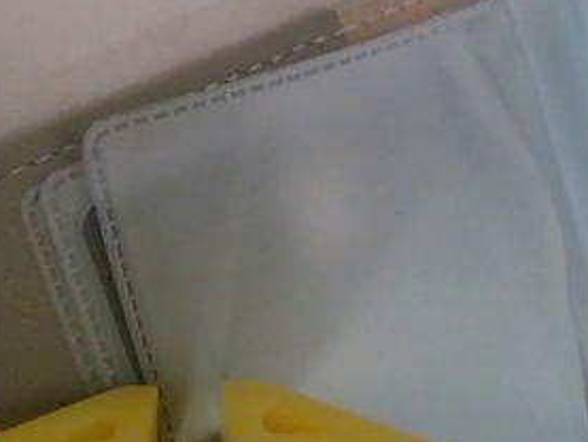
1. Point column 221, row 3 is less than 20 centimetres from camera, true?
A: Yes B: No
A
2. What's the as-the-crow-flies distance from point column 238, row 22 to point column 221, row 3?
0.3 centimetres.
3. Point column 81, row 321: less than 14 centimetres from camera?
A: Yes B: No
A
4. Could you estimate how far point column 32, row 73 is from the camera?
A: 17.2 centimetres B: 8.5 centimetres
B
